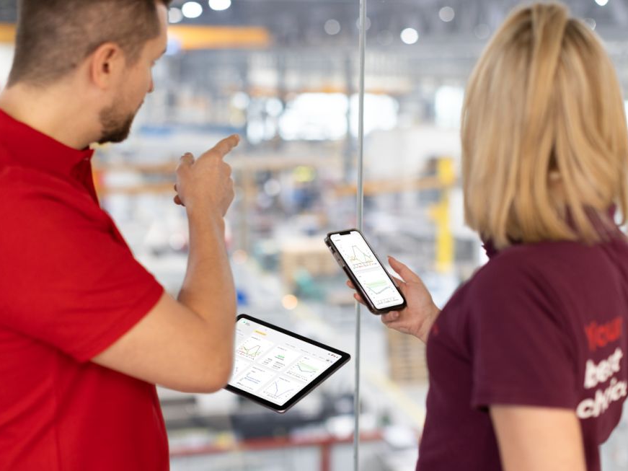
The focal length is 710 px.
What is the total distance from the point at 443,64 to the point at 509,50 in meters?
9.00

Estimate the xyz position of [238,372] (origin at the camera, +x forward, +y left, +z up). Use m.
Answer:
(1.25, 0.13, -0.24)

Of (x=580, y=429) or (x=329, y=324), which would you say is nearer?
(x=580, y=429)

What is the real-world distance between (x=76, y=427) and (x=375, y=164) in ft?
38.8

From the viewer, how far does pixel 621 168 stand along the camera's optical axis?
0.86m

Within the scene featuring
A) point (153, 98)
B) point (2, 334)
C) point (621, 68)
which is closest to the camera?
point (2, 334)

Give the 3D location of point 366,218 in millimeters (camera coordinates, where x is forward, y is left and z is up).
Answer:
(1784, -132, 43)

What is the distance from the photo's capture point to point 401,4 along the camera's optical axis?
402cm

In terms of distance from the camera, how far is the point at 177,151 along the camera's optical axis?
9.53 m

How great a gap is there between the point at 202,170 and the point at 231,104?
853cm

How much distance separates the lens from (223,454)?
7.00 meters

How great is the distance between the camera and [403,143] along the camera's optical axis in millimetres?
11609

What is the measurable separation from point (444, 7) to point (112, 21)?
23.9 ft

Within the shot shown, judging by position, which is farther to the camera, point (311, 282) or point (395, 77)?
point (311, 282)

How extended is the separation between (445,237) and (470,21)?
4.83 metres

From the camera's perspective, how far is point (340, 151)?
510 inches

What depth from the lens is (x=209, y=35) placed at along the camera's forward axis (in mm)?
5551

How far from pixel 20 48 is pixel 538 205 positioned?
69 centimetres

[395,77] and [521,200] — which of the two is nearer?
[521,200]

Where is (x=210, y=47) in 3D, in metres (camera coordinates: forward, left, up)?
(8.06, 1.17, 2.14)

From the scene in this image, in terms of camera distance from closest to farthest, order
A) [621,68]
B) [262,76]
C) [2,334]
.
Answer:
1. [2,334]
2. [621,68]
3. [262,76]

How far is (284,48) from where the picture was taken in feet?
34.1

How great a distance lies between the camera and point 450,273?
12.1m
